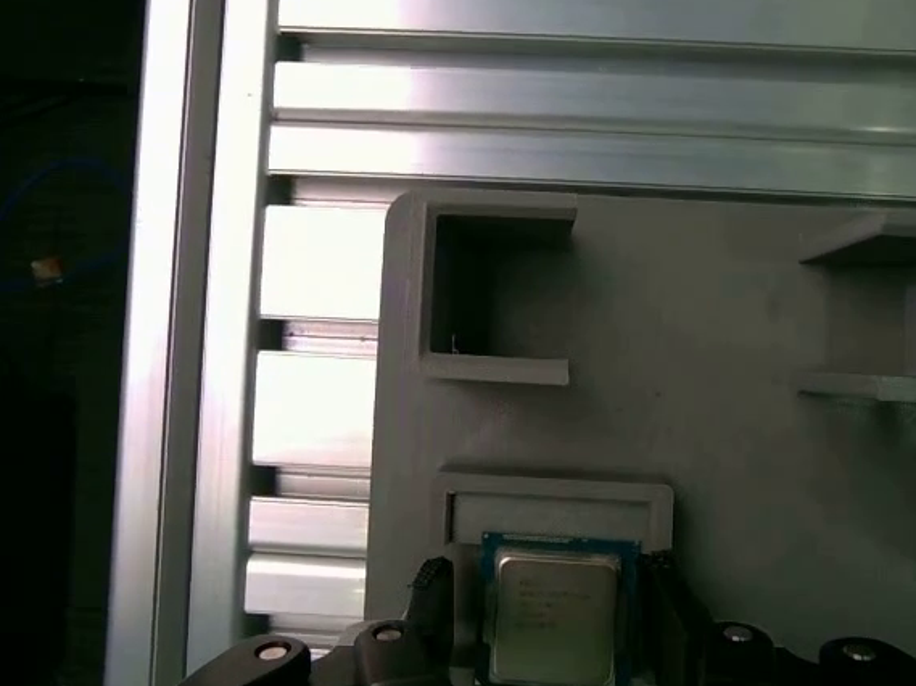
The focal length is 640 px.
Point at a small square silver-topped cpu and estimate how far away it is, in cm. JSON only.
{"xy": [554, 633], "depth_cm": 14.8}
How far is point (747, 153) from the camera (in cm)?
17.1
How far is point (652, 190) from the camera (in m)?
0.172
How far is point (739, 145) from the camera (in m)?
0.172
